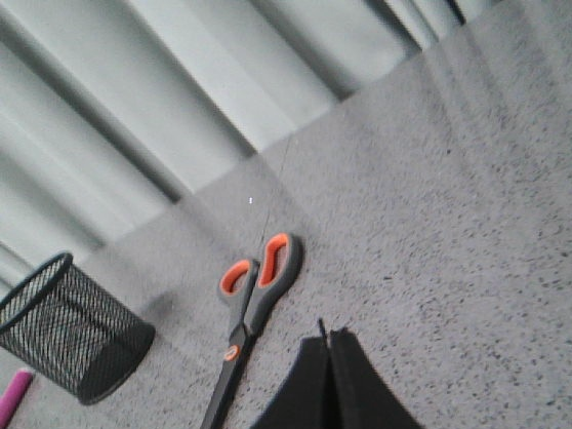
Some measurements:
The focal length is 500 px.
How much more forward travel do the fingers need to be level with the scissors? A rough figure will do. 233 mm.
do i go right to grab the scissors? No.
